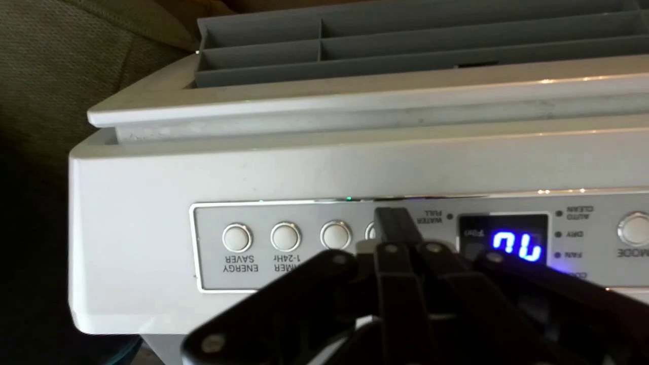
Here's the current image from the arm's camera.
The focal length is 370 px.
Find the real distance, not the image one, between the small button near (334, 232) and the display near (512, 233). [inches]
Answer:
3.3 in
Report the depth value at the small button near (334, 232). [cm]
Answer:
18.6 cm
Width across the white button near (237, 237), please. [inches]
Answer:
0.6 in
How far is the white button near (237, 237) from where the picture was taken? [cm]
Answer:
19.2 cm
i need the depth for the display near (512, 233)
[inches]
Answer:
7.0 in
